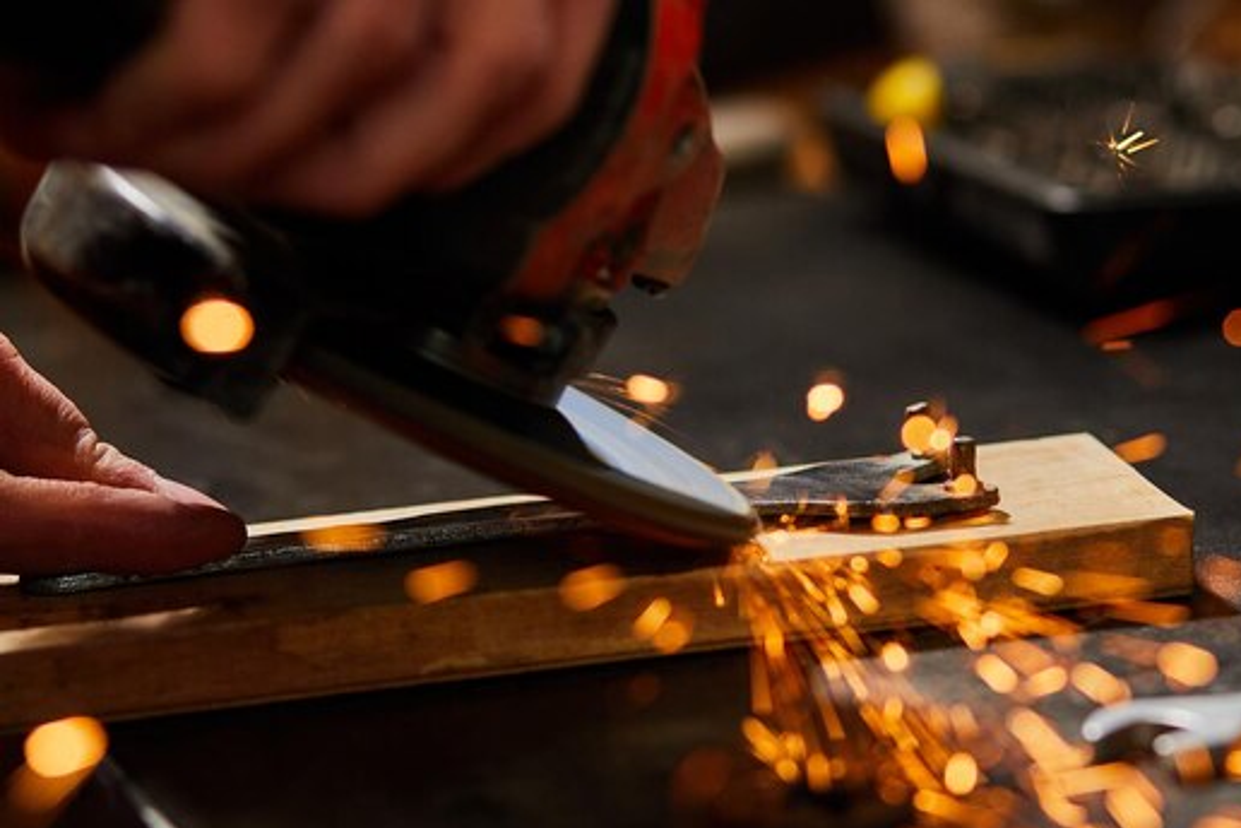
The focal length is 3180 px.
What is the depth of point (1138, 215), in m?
1.053
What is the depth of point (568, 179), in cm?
70.9
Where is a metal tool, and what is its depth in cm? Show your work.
Pixel: (542, 516)
Endpoints: (22, 581), (989, 487)
Size in the image = sqrt((989 - 22)^2 + (581 - 487)^2) = 972 px
Real size ≈ 25.0 cm
Distance from the camera = focal length * real size / size in the image = 3180 * 25.0 / 972 = 81.8 cm
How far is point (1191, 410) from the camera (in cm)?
97.9
